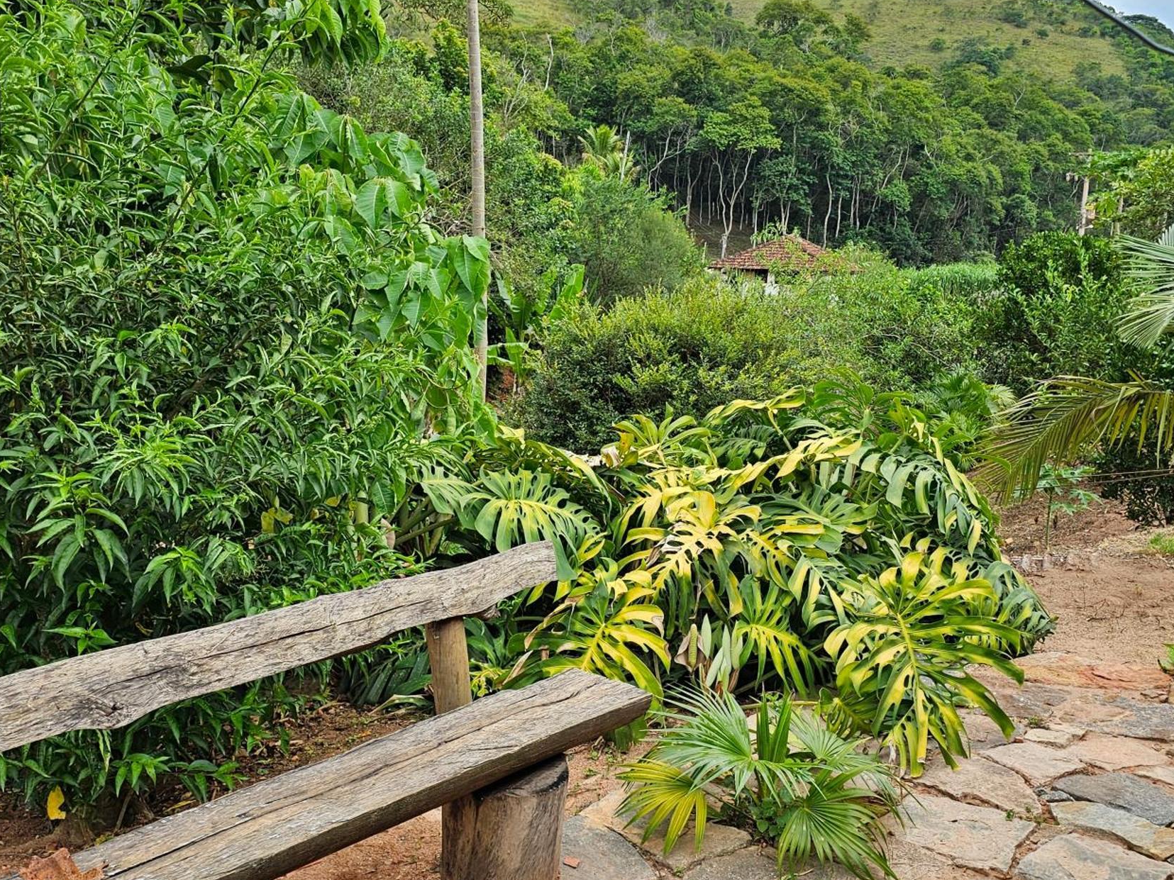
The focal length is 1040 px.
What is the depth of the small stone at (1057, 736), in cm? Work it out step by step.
Opposite edges: (1024, 735), (1079, 738)
Actual span ≈ 20.0 cm
Span in the image = √((1079 - 1024)² + (738 - 735)²) = 55 px
Distance from the camera = focal length × actual span / span in the image = 1040 × 20.0 / 55 = 378.2 cm
